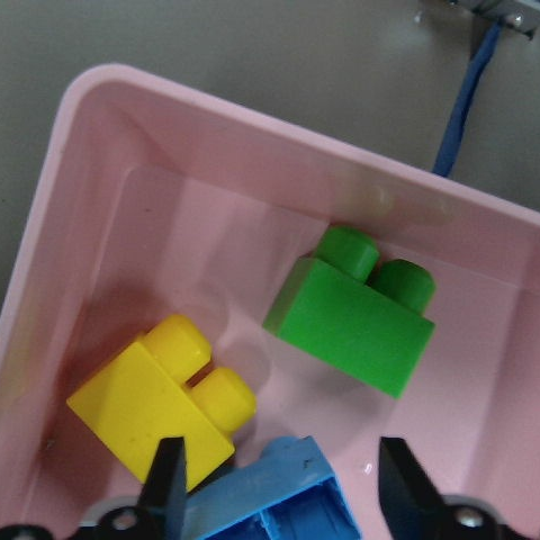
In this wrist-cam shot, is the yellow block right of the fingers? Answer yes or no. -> no
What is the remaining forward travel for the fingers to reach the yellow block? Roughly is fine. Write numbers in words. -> five centimetres
